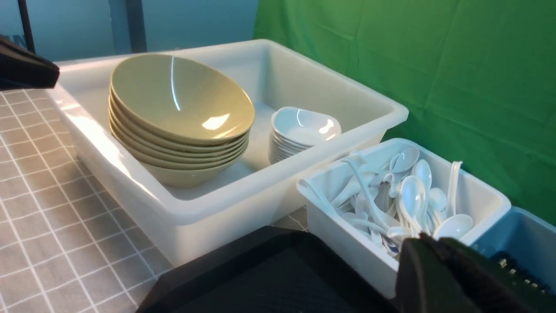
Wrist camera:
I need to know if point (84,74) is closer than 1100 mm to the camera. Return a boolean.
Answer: True
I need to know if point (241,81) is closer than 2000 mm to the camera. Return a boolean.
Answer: True
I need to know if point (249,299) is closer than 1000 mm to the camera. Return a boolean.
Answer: True
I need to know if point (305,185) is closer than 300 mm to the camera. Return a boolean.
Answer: False
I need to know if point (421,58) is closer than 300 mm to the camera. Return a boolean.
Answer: False
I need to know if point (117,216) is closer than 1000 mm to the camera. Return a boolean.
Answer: True
